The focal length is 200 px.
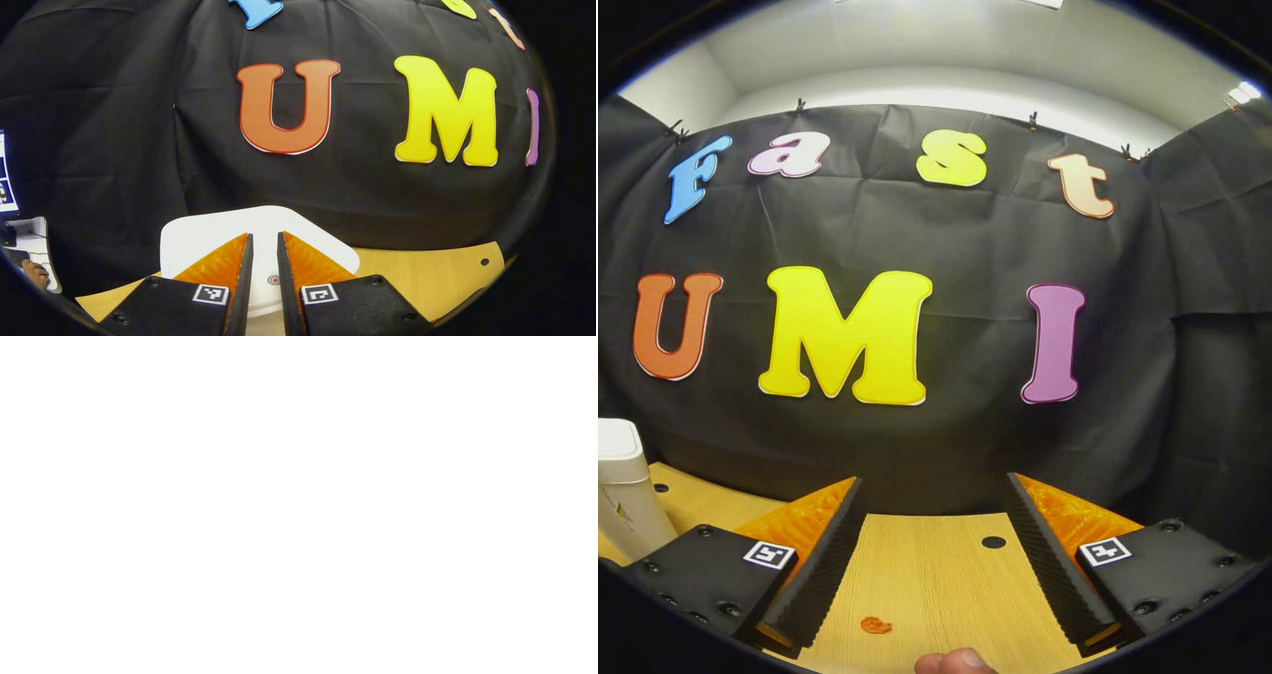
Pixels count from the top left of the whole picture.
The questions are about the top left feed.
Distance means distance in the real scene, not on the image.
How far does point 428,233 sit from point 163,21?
1.233 m

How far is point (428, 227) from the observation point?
0.451 m

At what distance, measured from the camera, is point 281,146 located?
0.517 meters

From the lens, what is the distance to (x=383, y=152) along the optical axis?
1.458 ft

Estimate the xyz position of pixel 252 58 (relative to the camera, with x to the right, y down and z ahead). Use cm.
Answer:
(-13.2, -38.5, 50.7)

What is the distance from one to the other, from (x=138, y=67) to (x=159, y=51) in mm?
104

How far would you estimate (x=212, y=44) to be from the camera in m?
0.507

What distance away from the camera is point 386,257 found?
497 mm

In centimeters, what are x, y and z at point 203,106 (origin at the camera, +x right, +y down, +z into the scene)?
(-30.1, -22.3, 55.0)

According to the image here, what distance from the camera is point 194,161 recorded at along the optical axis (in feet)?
2.030

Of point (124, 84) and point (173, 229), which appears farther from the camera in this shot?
point (124, 84)

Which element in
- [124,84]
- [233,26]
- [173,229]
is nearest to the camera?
[173,229]

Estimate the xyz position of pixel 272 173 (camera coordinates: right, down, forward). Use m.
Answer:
(-0.069, 0.017, 0.539)

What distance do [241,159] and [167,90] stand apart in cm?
40.5

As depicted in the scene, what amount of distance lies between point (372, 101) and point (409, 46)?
217 mm

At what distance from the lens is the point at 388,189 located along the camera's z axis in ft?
1.504

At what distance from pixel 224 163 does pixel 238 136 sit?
0.112 meters

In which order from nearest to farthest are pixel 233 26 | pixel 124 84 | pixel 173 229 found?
pixel 173 229, pixel 124 84, pixel 233 26

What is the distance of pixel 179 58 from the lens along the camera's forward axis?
52.4cm

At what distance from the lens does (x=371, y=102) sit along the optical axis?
0.428m

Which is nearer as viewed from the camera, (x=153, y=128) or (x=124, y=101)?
(x=124, y=101)

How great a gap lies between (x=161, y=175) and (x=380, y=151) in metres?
0.696

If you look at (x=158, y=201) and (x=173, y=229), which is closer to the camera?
(x=173, y=229)
